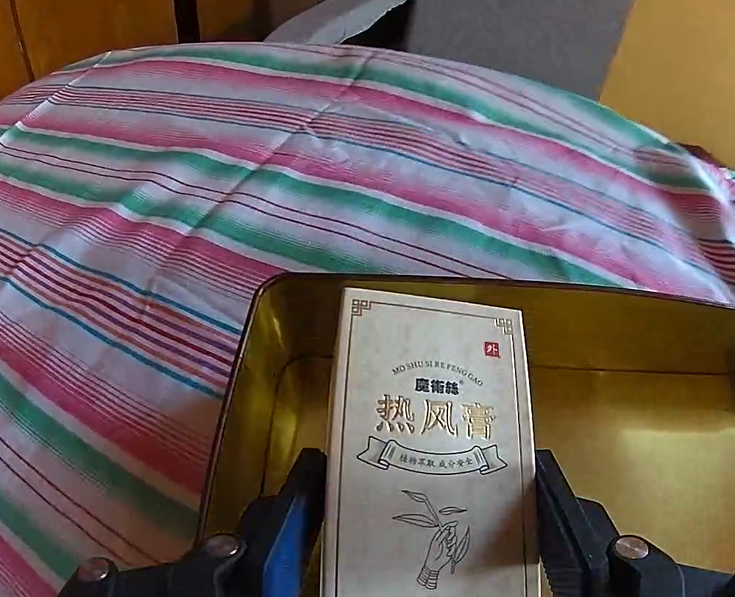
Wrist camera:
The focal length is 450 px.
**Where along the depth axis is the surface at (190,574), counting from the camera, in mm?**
About 65mm.

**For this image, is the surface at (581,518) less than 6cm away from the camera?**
No.

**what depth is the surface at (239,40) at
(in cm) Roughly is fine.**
About 100cm.

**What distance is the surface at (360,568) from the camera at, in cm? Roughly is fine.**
About 9cm.

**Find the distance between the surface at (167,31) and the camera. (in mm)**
About 780mm.

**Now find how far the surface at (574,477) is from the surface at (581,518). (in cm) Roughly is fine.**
About 9cm.

